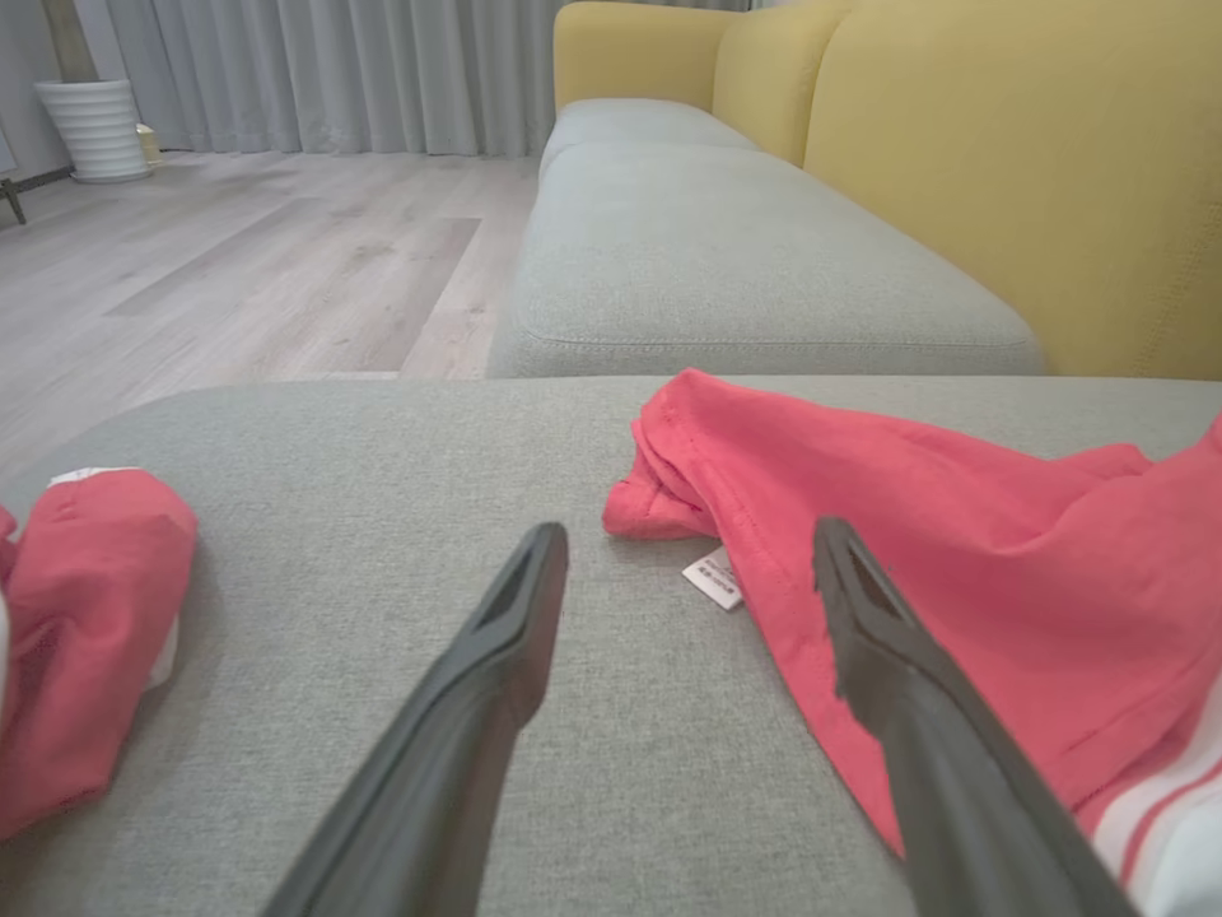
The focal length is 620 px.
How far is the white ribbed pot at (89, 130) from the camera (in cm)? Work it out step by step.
Real size ≈ 29.7 cm
Edge pixels: (60, 137), (137, 120)
Size in the image = √((137 − 60)² + (137 − 120)²) = 79 px
Distance = focal length × real size / size in the image = 620 × 29.7 / 79 = 233.1 cm
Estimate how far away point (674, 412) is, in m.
0.28
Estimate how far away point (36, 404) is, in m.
1.04
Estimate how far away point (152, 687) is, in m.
0.20
